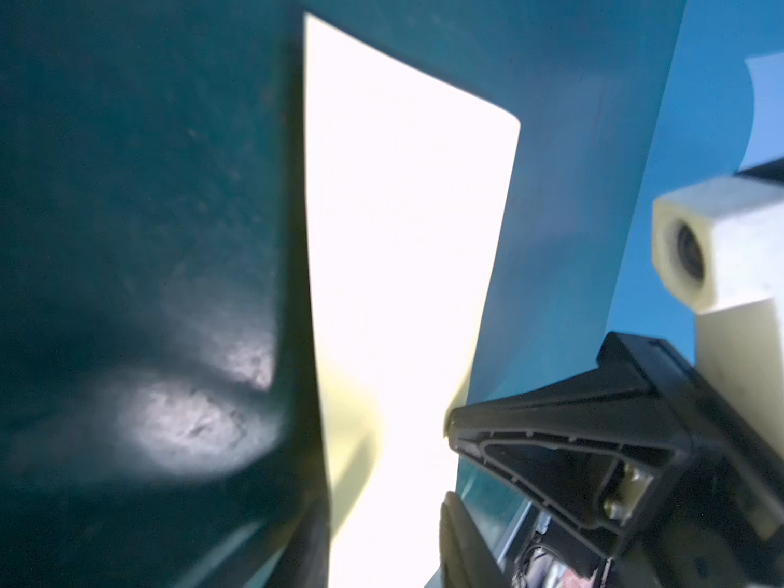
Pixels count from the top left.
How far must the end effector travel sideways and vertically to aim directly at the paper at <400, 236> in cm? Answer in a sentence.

To line the gripper up with the paper at <400, 236>, it should move 0.5 centimeters right and 5.8 centimeters up.

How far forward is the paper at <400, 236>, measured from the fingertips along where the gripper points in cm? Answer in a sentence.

In the pointing direction, the distance still to close between the jaws and the paper at <400, 236> is 3.1 centimeters.

